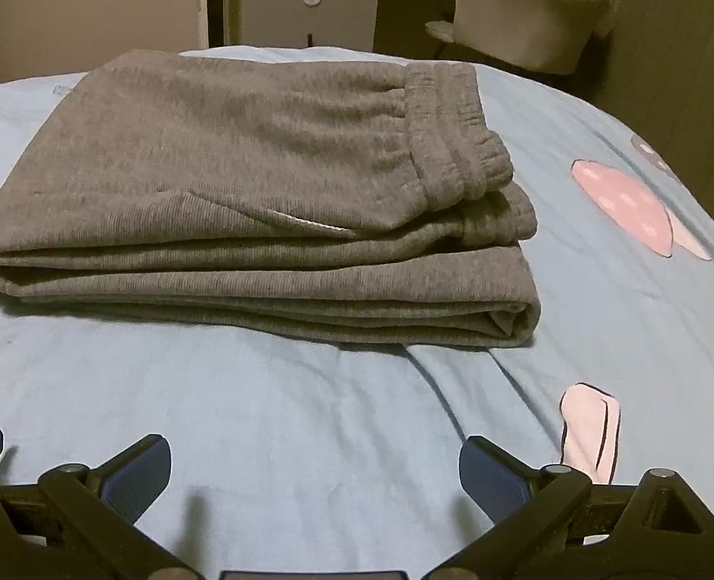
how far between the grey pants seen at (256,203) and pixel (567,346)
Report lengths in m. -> It comes to 0.182 m.
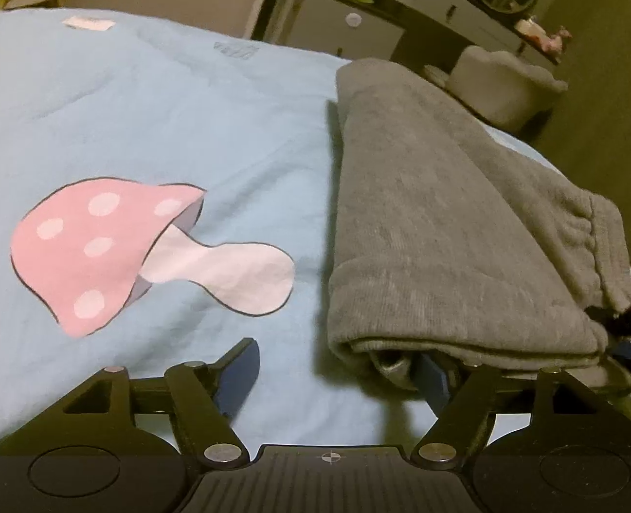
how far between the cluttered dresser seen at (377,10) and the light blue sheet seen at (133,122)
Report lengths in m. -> It comes to 1.338 m.
